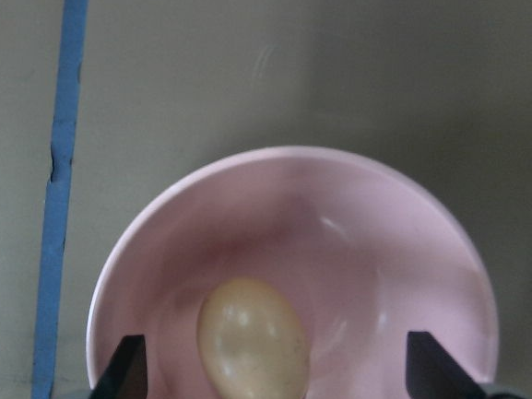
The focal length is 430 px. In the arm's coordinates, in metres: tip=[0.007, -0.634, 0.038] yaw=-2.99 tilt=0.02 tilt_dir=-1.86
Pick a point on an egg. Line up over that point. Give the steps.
Egg: pixel (252, 338)
Spot straight below the gripper: (271, 337)
Gap right in the image ~ -0.008 m
Gap up in the image ~ 0.000 m
Image right, in the arm's axes = (cos(yaw), sin(yaw)) = (cos(-2.99), sin(-2.99)) = (-0.989, -0.151)
Image up, in the arm's axes = (-sin(yaw), cos(yaw)) = (0.151, -0.989)
Move = gap right * image right + gap up * image up = -0.008 * (-0.989, -0.151) + 0.000 * (0.151, -0.989) = (0.008, 0.001) m
Target = tip + move = (0.007, -0.634) + (0.008, 0.001) = (0.015, -0.633) m
Length of the move = sqrt(0.008**2 + 0.001**2) = 0.008 m
Lined up to begin with (within 0.02 m)? 0.008 < 0.02, so yes
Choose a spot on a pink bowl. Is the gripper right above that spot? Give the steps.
Pink bowl: pixel (372, 263)
Spot straight below the gripper: (271, 337)
Gap right in the image ~ 0.045 m
Gap up in the image ~ 0.024 m
Image right, in the arm's axes = (cos(yaw), sin(yaw)) = (cos(-2.99), sin(-2.99)) = (-0.989, -0.151)
Image up, in the arm's axes = (-sin(yaw), cos(yaw)) = (0.151, -0.989)
Move = gap right * image right + gap up * image up = 0.045 * (-0.989, -0.151) + 0.024 * (0.151, -0.989) = (-0.041, -0.031) m
Target = tip + move = (0.007, -0.634) + (-0.041, -0.031) = (-0.034, -0.665) m
Length of the move = sqrt((-0.041)**2 + (-0.031)**2) = 0.051 m
Lined up (within 0.02 m)? 0.051 >= 0.02, so no
